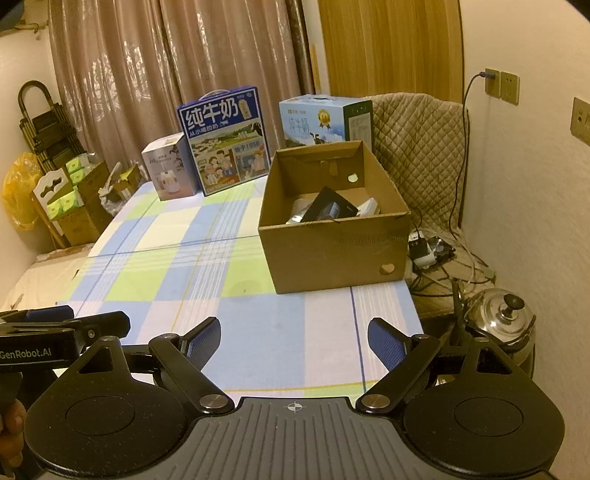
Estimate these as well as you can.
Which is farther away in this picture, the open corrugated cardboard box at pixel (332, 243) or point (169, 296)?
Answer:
point (169, 296)
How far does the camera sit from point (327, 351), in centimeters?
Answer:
35.3 centimeters
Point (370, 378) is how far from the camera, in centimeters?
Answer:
31.2 centimeters
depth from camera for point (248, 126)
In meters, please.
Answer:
0.705 meters
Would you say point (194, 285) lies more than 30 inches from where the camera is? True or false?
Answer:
false
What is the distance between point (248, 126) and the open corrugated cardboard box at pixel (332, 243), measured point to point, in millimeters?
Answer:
506 millimeters
